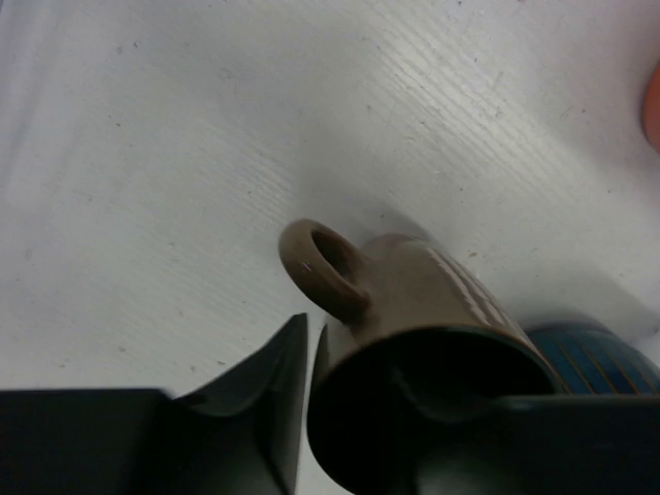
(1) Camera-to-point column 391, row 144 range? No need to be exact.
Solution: Roughly 16 cm from the viewpoint.
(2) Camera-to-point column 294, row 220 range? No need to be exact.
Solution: Roughly 17 cm from the viewpoint.
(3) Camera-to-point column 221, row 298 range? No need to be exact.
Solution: Roughly 19 cm from the viewpoint.
